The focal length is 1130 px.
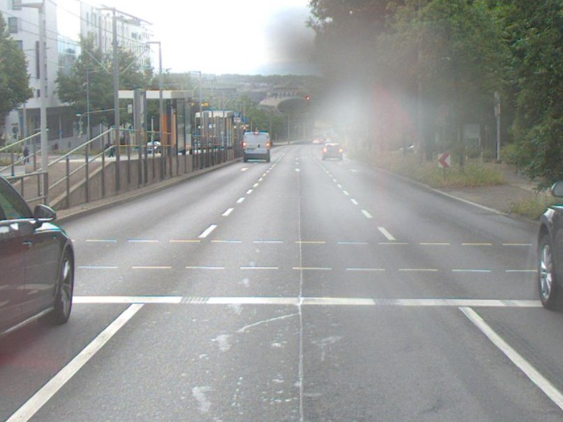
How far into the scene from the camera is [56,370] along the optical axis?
7.96 meters

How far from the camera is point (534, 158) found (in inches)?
985

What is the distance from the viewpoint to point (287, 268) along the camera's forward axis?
48.2ft

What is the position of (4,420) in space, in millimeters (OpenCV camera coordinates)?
(-1579, 1136, 6566)

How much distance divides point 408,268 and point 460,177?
94.8 ft

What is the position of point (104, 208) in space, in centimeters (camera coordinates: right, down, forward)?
(-423, -6, 2726)

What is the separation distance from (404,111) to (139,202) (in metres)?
26.2

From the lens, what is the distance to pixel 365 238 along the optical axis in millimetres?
19469

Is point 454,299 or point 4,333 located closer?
point 4,333

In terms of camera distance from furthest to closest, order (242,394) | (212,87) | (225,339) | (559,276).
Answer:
(212,87) → (559,276) → (225,339) → (242,394)

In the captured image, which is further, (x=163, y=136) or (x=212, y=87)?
(x=212, y=87)

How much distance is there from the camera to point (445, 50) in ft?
144

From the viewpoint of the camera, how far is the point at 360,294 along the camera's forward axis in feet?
40.0

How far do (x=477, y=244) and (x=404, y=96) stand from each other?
3830cm

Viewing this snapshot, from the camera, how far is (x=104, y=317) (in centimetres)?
1045

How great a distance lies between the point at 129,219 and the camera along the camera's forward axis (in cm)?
2423

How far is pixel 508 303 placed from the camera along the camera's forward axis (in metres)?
11.5

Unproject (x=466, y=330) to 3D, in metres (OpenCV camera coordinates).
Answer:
(1.60, 0.98, 9.77)

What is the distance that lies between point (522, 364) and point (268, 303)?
3773 millimetres

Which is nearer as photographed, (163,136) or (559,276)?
(559,276)

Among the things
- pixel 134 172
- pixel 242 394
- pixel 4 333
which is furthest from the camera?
pixel 134 172

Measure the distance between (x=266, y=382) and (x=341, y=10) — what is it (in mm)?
45616

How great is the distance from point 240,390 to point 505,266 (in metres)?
8.51
